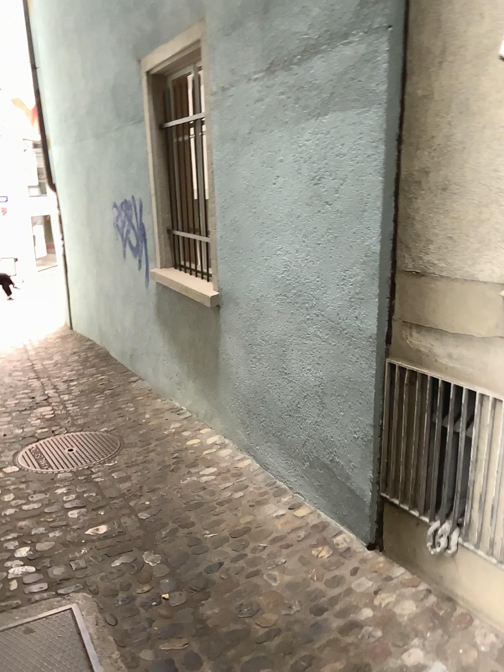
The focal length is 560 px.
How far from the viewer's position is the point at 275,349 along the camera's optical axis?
3074mm

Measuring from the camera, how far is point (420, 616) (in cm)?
210

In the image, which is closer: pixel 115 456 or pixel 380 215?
pixel 380 215

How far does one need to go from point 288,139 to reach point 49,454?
265cm

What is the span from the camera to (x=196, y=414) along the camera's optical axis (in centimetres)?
437

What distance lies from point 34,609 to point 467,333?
2.00m

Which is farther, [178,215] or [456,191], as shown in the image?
[178,215]

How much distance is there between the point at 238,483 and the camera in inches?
129

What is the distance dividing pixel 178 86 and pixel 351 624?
3.67m

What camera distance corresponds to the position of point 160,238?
4.65 metres

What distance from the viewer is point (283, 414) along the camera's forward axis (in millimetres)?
3098

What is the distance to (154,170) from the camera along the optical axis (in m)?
4.58

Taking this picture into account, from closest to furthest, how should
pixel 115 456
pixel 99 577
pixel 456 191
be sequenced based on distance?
pixel 456 191, pixel 99 577, pixel 115 456

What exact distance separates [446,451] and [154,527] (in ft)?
5.05

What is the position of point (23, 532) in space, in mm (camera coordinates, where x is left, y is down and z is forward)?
(1159, 1041, 2846)

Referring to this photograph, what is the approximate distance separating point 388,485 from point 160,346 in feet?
9.55

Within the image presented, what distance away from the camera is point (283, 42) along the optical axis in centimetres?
258

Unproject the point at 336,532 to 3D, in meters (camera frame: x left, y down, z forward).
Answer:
(-0.41, 0.98, 2.67)

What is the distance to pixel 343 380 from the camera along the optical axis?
2.52 meters

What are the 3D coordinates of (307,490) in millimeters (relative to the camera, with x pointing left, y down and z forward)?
(-299, 862, 2967)

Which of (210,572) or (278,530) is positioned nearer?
(210,572)

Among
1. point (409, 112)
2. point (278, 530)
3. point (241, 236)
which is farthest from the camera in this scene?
point (241, 236)

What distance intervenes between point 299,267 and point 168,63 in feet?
7.02
